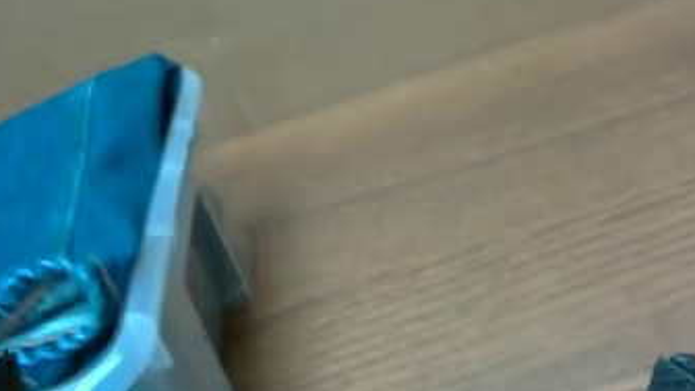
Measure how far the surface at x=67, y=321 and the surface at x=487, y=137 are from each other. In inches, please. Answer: 13.5in
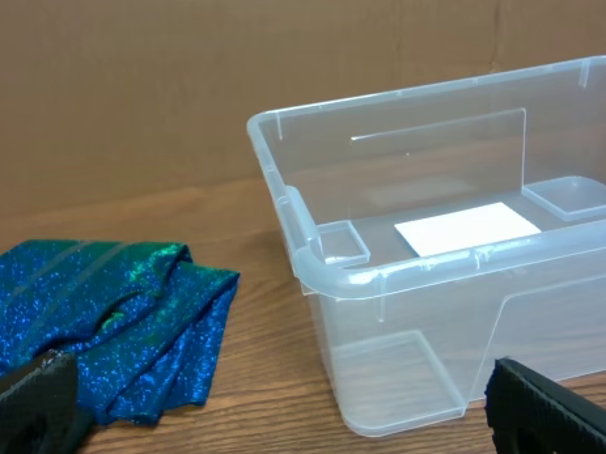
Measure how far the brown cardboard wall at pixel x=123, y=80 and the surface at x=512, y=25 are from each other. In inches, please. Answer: 20.6in
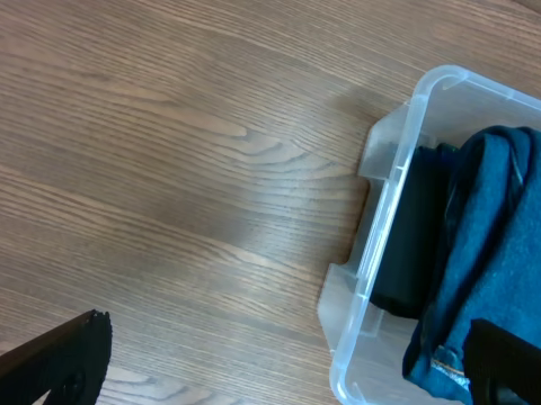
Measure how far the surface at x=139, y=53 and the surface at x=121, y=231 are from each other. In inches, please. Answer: 7.1in
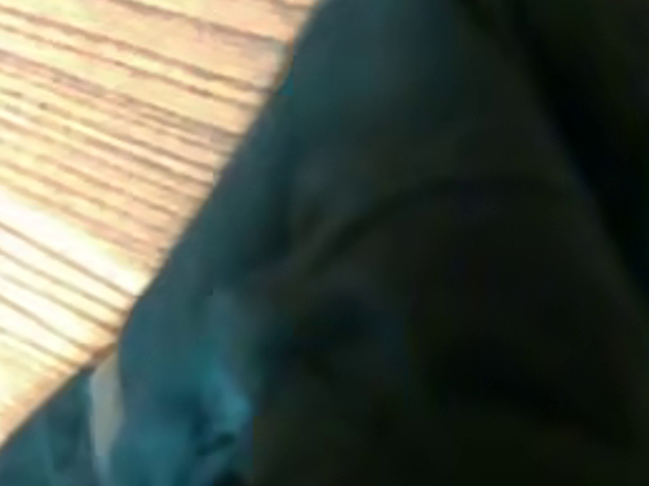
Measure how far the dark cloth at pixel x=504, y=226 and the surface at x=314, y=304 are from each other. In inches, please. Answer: 0.9in
